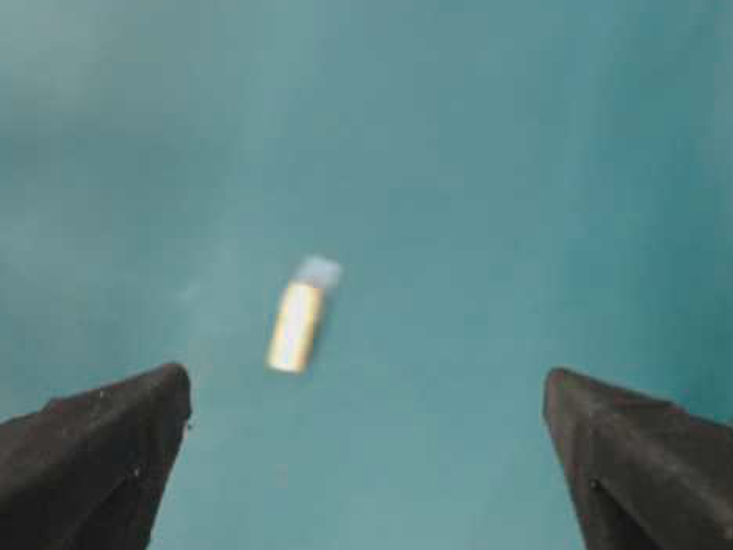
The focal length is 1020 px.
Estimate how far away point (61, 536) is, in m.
0.119
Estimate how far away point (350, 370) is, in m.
0.305
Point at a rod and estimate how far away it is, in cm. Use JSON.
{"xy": [296, 323], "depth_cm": 29.6}
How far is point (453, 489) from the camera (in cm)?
31.0
